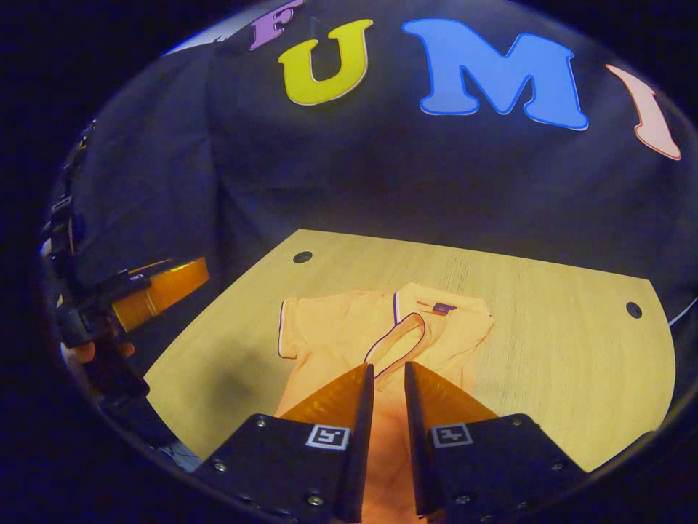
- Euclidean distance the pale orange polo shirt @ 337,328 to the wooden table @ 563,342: 40.5 cm.
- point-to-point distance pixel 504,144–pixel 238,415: 74.2 cm.
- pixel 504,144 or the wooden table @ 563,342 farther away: Pixel 504,144.
